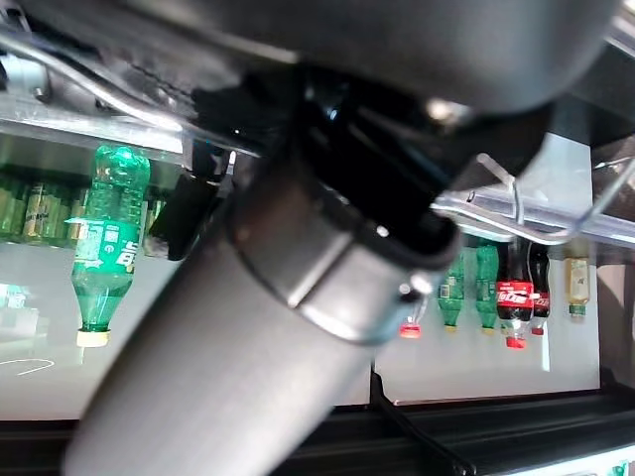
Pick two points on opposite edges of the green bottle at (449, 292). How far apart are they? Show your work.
Real size: about 5.7 cm
Opposite edges: (439, 292), (463, 292)
Apparent size = 463 - 439 = 24 px
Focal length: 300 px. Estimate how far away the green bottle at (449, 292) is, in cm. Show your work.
Depth = focal length * real size / apparent size = 300 * 5.7 / 24 = 71.2 cm
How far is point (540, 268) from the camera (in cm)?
82.6
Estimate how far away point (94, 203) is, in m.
0.340
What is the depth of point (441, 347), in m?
0.748
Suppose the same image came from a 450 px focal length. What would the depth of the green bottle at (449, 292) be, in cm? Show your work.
Depth = focal length * real size / apparent size = 450 * 5.7 / 24 = 106.9 cm
